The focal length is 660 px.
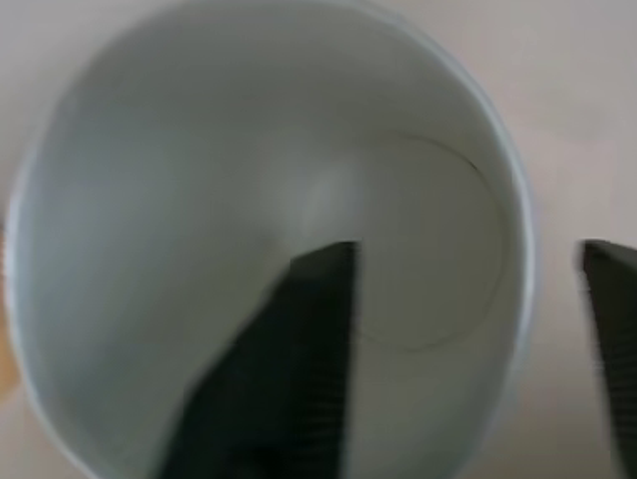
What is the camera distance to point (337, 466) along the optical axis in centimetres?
7.7

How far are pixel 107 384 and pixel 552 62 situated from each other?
122 mm

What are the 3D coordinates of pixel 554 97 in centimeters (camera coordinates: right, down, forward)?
(5.8, -3.5, 15.6)

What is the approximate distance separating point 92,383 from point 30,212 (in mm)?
28

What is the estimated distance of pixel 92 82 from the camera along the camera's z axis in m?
0.109

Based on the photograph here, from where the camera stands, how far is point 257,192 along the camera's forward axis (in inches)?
5.91

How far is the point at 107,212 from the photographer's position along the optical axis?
0.378ft

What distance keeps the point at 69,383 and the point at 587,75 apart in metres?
0.130

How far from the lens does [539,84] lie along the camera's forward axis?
0.157 m

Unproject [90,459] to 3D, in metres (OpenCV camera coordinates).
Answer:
(-0.033, 0.032, 0.101)

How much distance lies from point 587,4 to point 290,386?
133mm

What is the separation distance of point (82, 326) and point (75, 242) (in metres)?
0.014

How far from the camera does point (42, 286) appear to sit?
0.356ft

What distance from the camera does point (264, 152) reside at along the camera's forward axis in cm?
14.5

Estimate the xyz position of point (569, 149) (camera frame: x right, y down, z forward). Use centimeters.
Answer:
(6.1, -2.2, 15.4)

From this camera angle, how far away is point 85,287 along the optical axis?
4.48 inches

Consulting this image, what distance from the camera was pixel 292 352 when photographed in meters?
0.070

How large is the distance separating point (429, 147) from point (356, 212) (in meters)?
0.023
